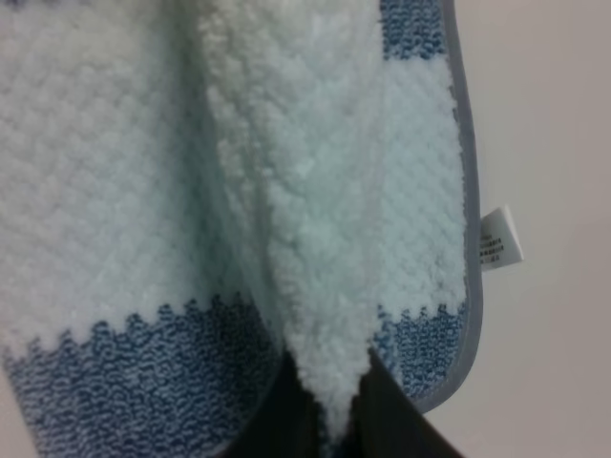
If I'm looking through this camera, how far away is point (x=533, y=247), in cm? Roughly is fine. It's 23 cm away.
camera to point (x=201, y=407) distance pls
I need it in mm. It's 167 mm away.
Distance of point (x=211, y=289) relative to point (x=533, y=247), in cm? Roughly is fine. That's roughly 14 cm.
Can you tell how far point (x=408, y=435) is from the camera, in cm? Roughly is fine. It's 8 cm away.
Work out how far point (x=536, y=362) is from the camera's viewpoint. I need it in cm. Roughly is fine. Roughly 24 cm from the viewpoint.
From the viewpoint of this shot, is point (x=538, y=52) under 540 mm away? Yes.
